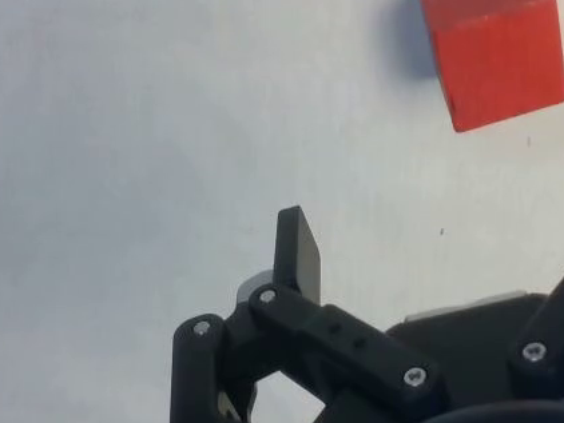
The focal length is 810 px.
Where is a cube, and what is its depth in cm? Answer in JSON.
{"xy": [491, 43], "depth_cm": 32.3}
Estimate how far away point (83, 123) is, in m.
0.392
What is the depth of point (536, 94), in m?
0.341
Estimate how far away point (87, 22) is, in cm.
35.8
